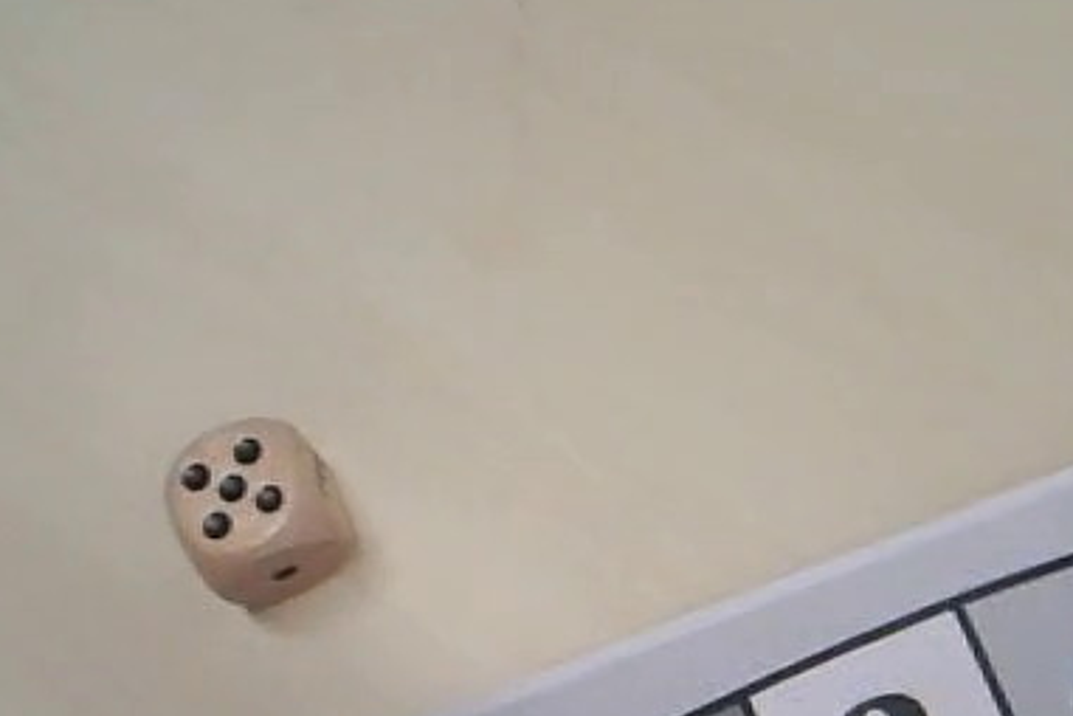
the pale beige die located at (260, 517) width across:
33 millimeters
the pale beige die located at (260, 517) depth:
270 millimeters
